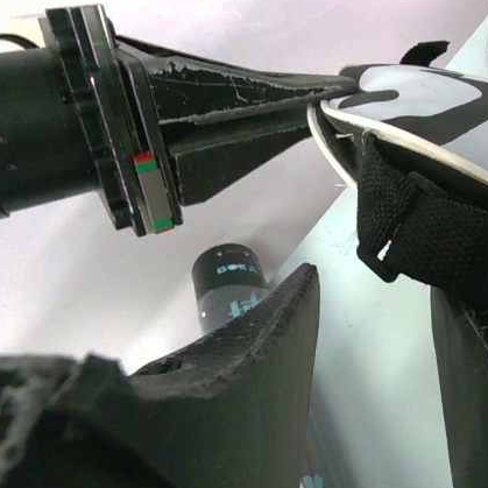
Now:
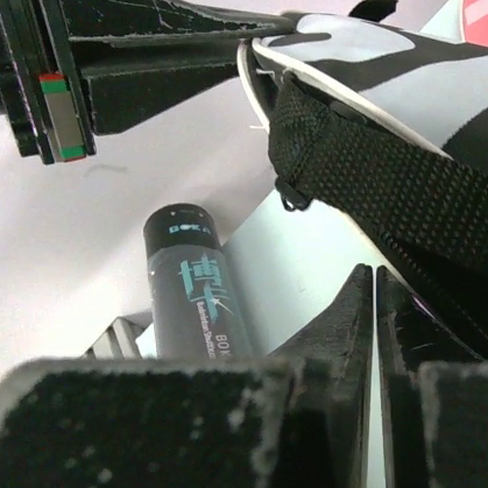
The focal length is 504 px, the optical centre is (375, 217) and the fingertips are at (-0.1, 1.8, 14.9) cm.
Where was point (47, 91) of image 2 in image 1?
[140, 171]
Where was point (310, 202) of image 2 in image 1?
[396, 276]
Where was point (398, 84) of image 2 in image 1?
[478, 136]
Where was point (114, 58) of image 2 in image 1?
[196, 133]
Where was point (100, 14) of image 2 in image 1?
[185, 97]
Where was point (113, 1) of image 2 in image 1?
[196, 84]
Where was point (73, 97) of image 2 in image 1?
[163, 174]
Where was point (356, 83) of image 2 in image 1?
[437, 137]
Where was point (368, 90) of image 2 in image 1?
[450, 143]
